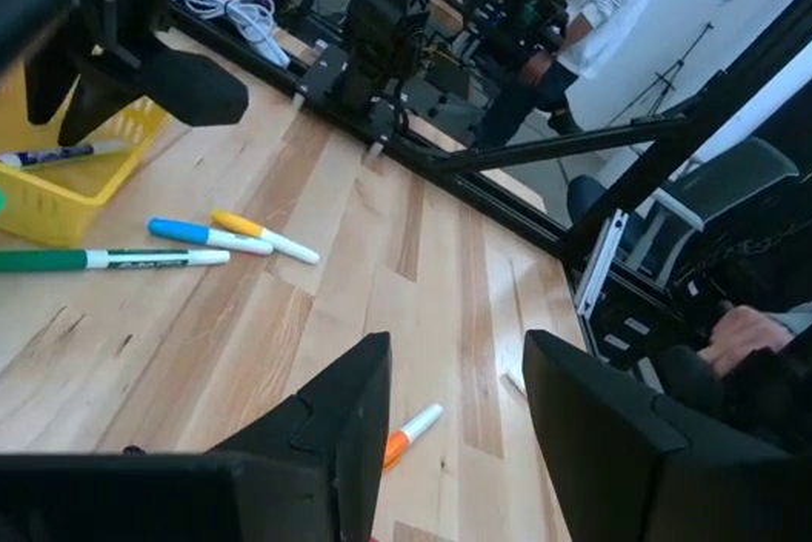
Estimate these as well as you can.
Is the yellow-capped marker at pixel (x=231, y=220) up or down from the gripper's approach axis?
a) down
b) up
a
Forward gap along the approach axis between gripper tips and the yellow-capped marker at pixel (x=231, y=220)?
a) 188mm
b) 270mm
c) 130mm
b
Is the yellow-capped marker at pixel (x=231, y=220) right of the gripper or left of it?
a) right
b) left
b
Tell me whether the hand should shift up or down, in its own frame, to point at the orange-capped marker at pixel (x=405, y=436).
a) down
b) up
a
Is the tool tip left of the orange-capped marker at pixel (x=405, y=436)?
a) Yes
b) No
b
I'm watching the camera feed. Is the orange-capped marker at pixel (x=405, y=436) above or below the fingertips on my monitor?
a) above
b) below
b
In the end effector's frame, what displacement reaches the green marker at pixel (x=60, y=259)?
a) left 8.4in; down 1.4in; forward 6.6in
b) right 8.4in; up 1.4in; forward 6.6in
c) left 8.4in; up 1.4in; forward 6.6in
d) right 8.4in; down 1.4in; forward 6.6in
a
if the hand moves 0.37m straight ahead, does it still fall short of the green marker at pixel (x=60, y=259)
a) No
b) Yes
a
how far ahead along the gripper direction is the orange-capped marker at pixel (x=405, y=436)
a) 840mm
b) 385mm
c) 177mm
c
